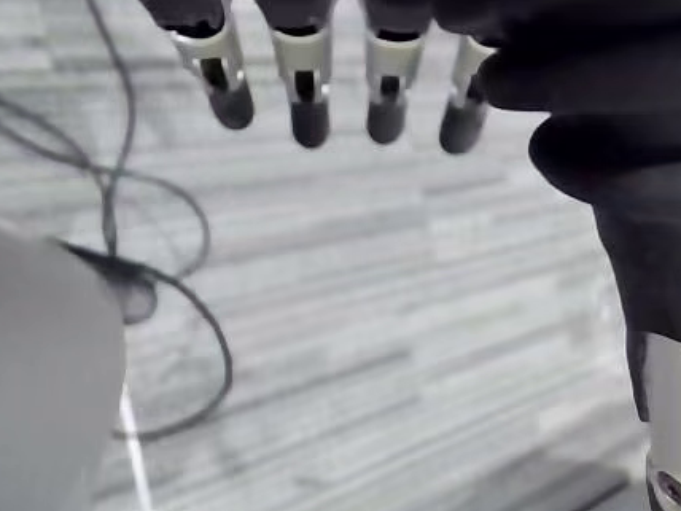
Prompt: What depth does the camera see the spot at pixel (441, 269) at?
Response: 775mm

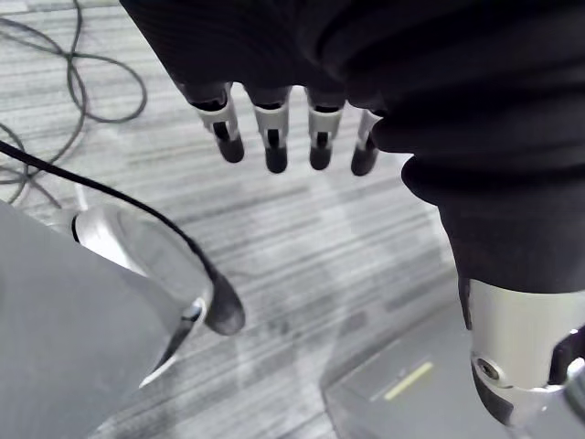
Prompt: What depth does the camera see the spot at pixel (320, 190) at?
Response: 625mm

